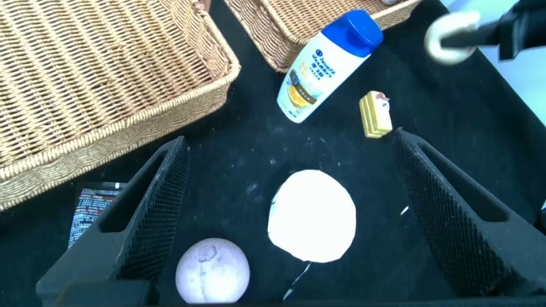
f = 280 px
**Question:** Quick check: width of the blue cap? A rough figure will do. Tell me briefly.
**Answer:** Something like 46 millimetres.

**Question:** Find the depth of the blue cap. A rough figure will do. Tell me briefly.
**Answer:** It's roughly 258 millimetres from the lens.

